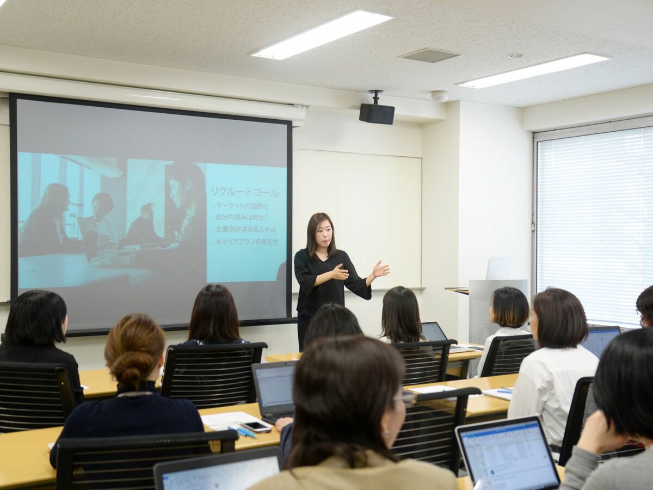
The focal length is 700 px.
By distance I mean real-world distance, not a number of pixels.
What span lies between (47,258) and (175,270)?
1011 millimetres

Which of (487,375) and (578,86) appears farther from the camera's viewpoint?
(578,86)

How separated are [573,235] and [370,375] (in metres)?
6.45

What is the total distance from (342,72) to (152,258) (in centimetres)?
221

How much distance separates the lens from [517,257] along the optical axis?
7.45 meters

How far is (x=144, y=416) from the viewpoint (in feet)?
6.96

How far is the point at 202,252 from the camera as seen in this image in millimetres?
5987

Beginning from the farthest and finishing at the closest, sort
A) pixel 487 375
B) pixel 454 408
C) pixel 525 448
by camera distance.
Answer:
pixel 487 375 > pixel 454 408 > pixel 525 448

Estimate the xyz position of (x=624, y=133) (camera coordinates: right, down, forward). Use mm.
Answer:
(2876, -1077, 6732)

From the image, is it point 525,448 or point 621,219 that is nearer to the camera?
point 525,448

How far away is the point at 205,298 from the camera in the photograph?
3.67 metres

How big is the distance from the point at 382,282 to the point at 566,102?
258cm

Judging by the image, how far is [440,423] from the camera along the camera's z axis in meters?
2.40

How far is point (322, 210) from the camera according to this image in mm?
6813

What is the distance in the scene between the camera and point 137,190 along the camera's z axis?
224 inches

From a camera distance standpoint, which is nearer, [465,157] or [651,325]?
[651,325]

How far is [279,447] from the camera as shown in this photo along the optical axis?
2.00 m

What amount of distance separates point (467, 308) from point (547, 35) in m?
3.17

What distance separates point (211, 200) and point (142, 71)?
3.92 feet

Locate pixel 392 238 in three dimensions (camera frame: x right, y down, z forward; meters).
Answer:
(0.68, -0.07, 7.30)

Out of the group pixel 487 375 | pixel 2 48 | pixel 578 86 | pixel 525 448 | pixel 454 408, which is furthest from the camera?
pixel 578 86

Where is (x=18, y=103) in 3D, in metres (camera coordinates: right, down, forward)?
(-2.27, -1.04, 5.17)

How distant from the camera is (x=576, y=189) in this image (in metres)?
7.17
